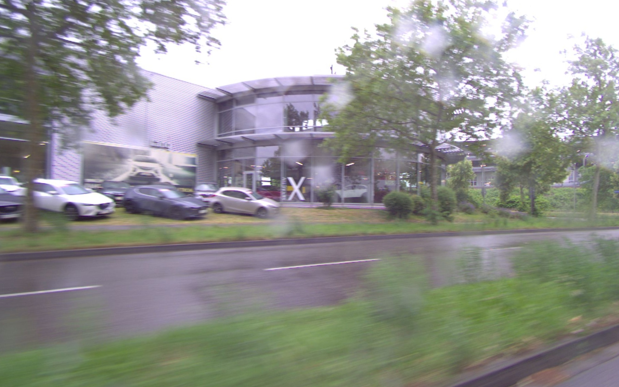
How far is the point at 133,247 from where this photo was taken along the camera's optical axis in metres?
8.50

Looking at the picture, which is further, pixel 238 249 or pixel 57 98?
pixel 57 98

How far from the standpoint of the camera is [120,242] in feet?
28.3

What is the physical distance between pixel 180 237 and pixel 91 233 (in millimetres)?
2358

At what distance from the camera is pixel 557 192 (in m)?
75.3

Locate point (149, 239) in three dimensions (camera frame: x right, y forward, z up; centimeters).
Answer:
(-430, 910, -118)

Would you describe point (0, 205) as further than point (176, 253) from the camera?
Yes

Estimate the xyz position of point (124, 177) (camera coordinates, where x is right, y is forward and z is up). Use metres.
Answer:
(-13.18, 24.18, 1.07)

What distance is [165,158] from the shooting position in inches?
1033

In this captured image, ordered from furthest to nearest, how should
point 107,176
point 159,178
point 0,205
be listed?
point 159,178
point 107,176
point 0,205

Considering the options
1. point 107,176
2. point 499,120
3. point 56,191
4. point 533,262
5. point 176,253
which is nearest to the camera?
point 533,262

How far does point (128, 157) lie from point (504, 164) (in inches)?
1289

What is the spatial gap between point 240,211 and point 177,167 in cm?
1036

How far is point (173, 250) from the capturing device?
29.0ft

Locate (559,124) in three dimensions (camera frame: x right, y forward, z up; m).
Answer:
(16.46, 22.04, 4.38)

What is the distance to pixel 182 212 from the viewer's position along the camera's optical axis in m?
16.3

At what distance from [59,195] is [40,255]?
27.8 feet

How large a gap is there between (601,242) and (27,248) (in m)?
11.7

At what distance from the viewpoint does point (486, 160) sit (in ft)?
56.4

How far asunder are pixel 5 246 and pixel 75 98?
285 inches

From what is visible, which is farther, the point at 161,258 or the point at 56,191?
the point at 56,191

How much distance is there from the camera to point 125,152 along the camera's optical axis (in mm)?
24264

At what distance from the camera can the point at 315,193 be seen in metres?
22.8
